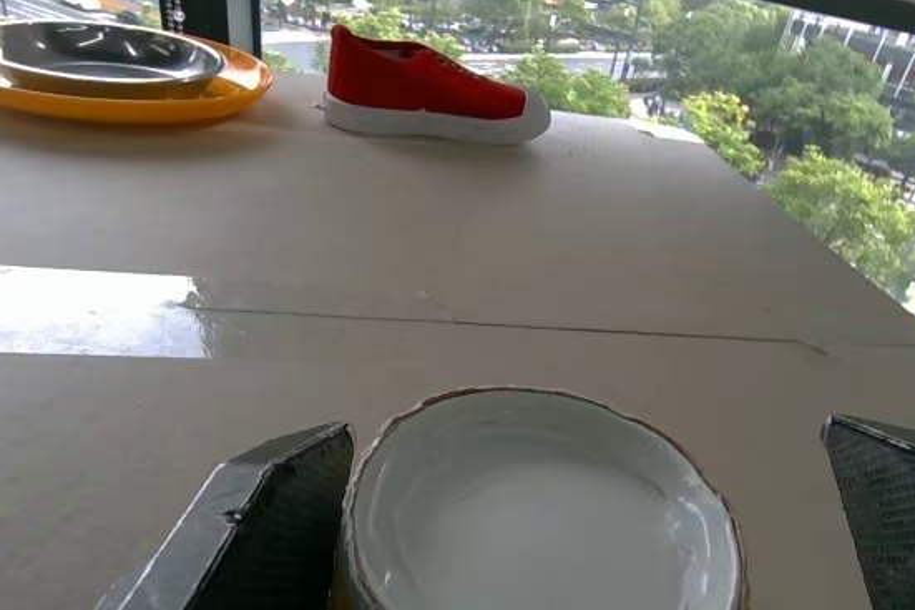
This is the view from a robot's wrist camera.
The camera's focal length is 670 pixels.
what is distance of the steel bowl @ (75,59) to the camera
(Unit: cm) 48.5 cm.
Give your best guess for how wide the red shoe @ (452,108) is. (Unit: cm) 6.1 cm.
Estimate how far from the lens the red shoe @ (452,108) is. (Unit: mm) 530 mm.
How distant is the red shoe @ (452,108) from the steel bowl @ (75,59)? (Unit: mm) 275 mm.
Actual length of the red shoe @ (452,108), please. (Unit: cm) 17.6 cm.
